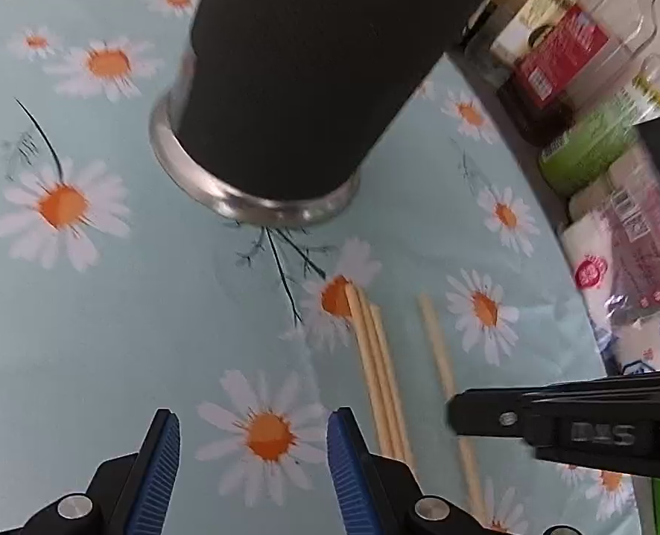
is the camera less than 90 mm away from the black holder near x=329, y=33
No
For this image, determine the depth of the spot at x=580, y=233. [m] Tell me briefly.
The spot at x=580, y=233 appears at a camera distance of 0.330 m.
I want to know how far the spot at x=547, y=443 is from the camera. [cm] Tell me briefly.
The spot at x=547, y=443 appears at a camera distance of 11.7 cm.
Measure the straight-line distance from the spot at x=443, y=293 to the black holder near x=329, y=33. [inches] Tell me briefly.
Going straight from the spot at x=443, y=293 to the black holder near x=329, y=33 covers 6.2 in.
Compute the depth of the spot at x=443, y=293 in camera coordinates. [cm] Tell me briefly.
The range from the camera to the spot at x=443, y=293 is 25.4 cm.
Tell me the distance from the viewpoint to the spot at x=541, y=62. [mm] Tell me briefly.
The spot at x=541, y=62 has a depth from the camera of 389 mm.
